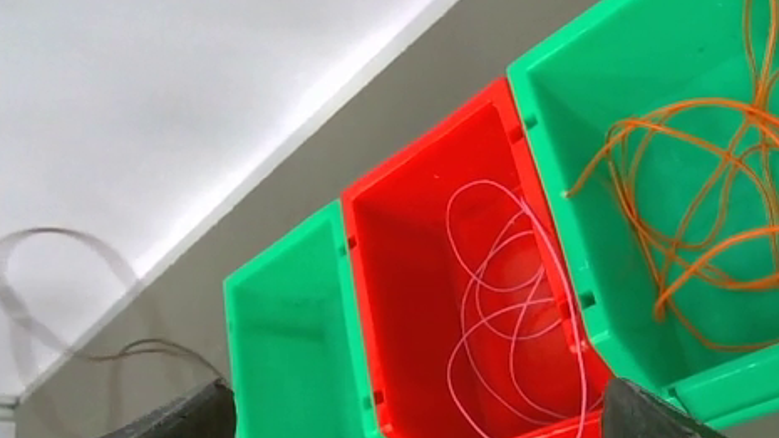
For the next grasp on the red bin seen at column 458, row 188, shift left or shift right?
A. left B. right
B.
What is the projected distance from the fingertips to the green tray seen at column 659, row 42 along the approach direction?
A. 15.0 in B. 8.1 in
B.
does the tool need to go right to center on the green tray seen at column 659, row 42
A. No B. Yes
B.
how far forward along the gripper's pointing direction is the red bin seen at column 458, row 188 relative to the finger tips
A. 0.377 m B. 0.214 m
B.
